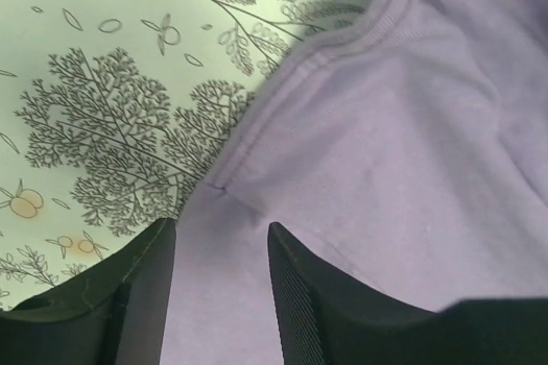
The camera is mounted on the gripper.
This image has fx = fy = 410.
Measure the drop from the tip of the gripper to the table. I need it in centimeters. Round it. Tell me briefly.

The drop is 2 centimeters.

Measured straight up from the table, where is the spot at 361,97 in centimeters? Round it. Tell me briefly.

It's 0 centimeters up.

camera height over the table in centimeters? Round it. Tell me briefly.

The camera is at 14 centimeters.

